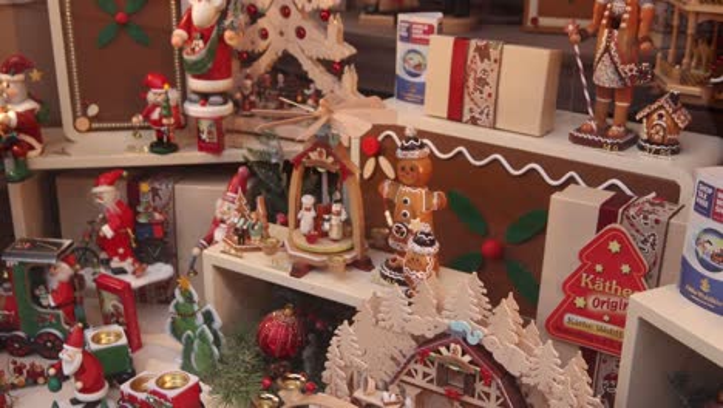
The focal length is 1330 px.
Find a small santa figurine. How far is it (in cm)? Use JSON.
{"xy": [116, 224], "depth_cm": 203.7}
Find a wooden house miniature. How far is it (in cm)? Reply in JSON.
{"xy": [312, 240], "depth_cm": 187.3}
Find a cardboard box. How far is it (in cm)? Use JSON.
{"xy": [577, 235], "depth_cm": 167.3}
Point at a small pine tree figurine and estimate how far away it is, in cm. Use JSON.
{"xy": [195, 329], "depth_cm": 195.6}
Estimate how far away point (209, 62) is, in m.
2.047
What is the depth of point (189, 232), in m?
2.144
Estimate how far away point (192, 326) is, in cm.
197.3
